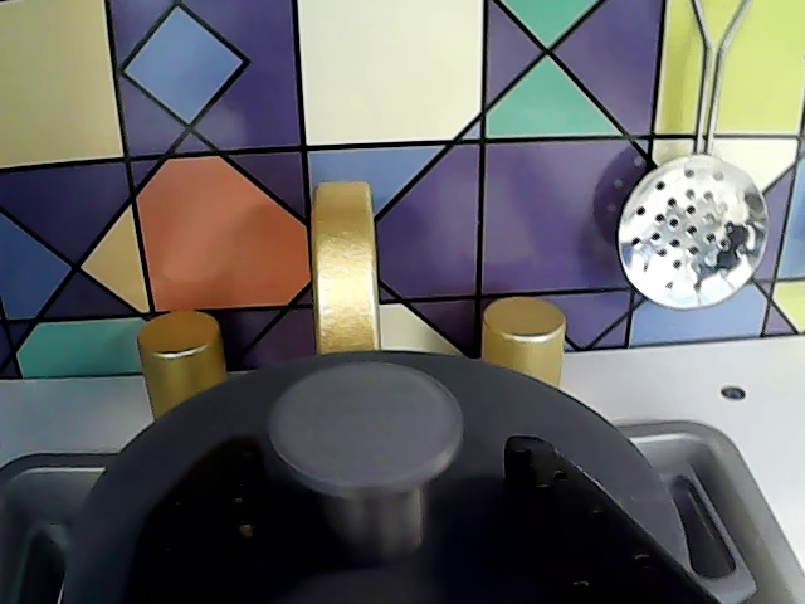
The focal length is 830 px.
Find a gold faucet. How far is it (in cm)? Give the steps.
Pixel: (346, 264)
Opposite edges: (313, 268), (377, 265)
Size in the image = sqrt((377 - 313)^2 + (268 - 265)^2) = 64 px
Actual size ≈ 1.6 cm
Depth = focal length * actual size / size in the image = 830 * 1.6 / 64 = 20.8 cm
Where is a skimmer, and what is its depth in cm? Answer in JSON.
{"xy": [693, 238], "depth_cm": 27.0}
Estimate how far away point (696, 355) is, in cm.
31.0
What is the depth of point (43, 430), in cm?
27.2
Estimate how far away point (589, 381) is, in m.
0.29
